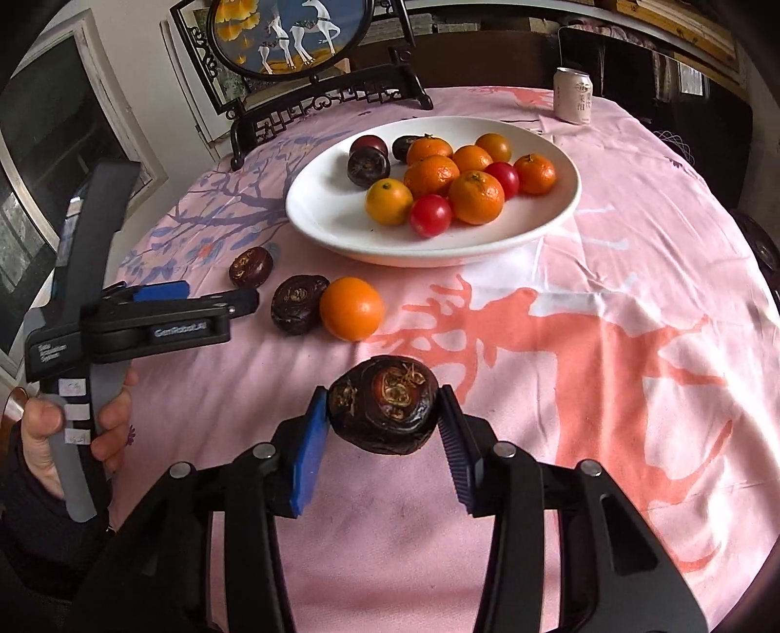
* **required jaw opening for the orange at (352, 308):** 38 mm
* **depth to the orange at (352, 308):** 164 mm
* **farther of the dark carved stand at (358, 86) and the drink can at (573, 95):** The dark carved stand
